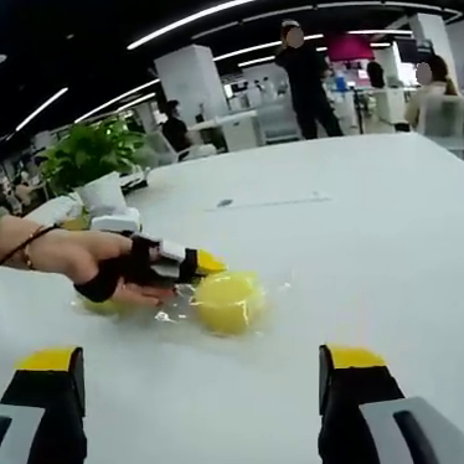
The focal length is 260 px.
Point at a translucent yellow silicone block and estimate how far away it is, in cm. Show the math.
Pixel: (228, 298)
Opposite edges: (194, 303), (264, 303)
Apparent size = 264 - 194 = 70 px
Real size: about 7.9 cm
Distance from the camera = focal length * real size / apparent size = 260 * 7.9 / 70 = 29.3 cm
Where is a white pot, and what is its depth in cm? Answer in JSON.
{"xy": [102, 196], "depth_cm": 80.3}
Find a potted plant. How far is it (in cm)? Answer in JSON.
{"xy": [88, 158], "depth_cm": 70.4}
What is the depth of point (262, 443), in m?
0.16
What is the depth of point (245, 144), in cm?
309.1
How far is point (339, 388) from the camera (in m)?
0.07
